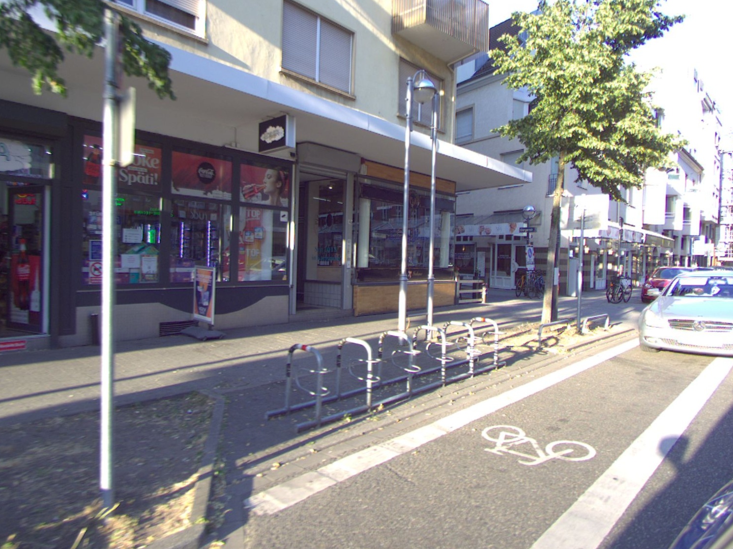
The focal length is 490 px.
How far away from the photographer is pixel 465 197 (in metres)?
26.4

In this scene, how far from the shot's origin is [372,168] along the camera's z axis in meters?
11.9

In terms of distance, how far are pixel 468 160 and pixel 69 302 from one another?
363 inches

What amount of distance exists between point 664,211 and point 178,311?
3379 centimetres

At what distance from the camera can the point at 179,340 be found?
763 centimetres

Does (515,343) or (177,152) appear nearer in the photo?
(177,152)

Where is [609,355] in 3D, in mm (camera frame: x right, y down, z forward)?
(3905, 1262, 8256)

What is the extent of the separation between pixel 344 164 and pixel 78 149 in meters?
5.45

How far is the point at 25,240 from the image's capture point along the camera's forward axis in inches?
270

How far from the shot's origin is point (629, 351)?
8586 millimetres

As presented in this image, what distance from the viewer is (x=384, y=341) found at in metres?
8.46

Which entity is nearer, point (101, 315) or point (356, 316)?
point (101, 315)

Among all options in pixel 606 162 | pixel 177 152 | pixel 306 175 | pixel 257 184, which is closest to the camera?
pixel 177 152

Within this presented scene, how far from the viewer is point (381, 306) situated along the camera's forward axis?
40.2 ft

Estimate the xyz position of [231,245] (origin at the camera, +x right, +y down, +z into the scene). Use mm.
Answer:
(-2521, -520, 8909)

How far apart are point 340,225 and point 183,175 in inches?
176

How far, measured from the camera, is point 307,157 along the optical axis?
993 centimetres

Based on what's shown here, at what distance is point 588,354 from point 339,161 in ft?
19.6

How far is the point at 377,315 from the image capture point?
11592mm

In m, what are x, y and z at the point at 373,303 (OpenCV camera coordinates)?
(0.16, 0.67, 12.02)

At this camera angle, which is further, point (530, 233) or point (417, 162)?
point (530, 233)

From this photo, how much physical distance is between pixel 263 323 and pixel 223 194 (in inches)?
101

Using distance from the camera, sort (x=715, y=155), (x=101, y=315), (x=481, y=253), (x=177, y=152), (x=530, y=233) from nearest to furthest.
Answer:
(x=101, y=315) < (x=177, y=152) < (x=530, y=233) < (x=481, y=253) < (x=715, y=155)
